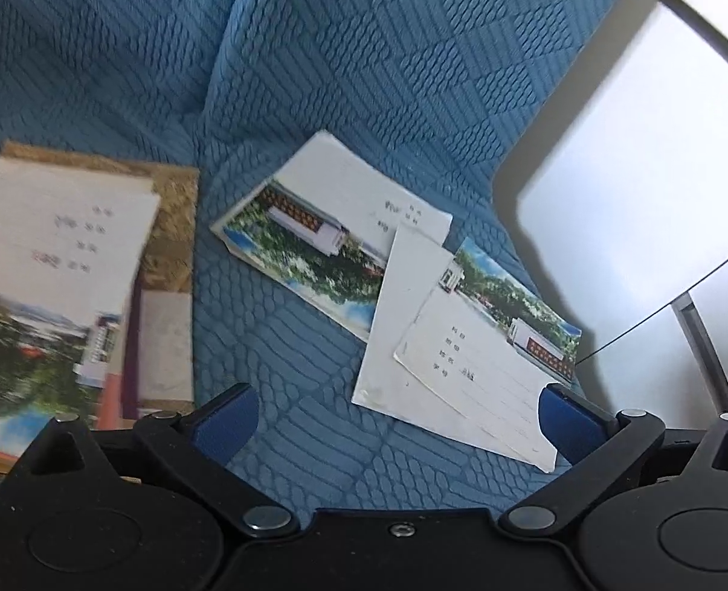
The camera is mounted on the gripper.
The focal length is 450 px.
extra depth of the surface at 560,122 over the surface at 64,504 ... 49.6 centimetres
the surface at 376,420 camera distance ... 31.3 centimetres
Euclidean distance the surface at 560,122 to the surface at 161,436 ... 62.3 centimetres
